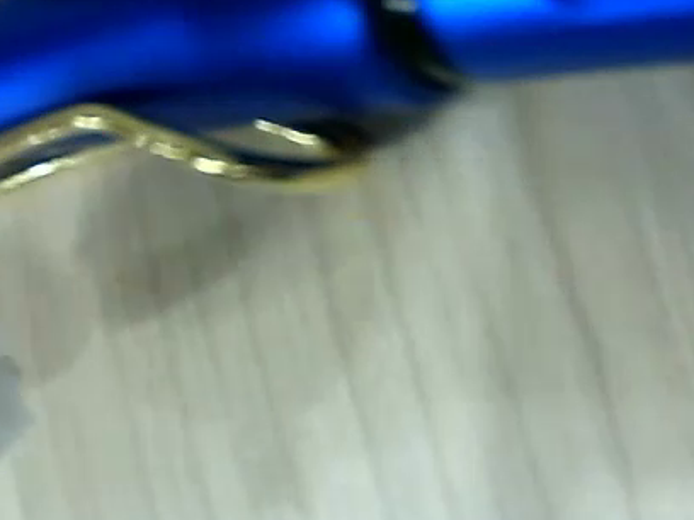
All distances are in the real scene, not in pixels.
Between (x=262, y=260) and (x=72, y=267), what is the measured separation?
0.075ft

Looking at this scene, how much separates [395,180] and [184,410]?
0.88 inches

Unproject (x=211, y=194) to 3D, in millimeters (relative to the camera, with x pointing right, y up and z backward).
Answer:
(-8, 4, -61)

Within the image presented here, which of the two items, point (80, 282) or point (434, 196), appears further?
point (80, 282)

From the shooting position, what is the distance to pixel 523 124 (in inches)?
1.75

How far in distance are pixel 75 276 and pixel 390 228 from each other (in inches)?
1.27

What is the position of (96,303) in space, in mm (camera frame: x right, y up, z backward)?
(-18, -3, -71)

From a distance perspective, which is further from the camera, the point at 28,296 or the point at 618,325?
the point at 28,296

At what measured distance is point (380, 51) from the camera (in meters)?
0.039

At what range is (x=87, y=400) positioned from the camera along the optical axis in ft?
0.235

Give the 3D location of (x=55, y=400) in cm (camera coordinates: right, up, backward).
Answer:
(-2.3, -1.1, -7.5)

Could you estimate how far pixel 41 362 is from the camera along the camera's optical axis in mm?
76

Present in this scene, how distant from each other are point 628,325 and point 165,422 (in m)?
0.034

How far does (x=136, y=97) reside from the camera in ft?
0.158

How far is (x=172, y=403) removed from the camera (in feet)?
0.208

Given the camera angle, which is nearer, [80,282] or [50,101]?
[50,101]

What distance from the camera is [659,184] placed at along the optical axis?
0.131 ft

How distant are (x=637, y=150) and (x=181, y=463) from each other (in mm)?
36

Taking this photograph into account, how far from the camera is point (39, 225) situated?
77mm

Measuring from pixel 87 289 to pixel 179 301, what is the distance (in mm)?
12

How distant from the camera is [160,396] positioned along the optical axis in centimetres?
6.5
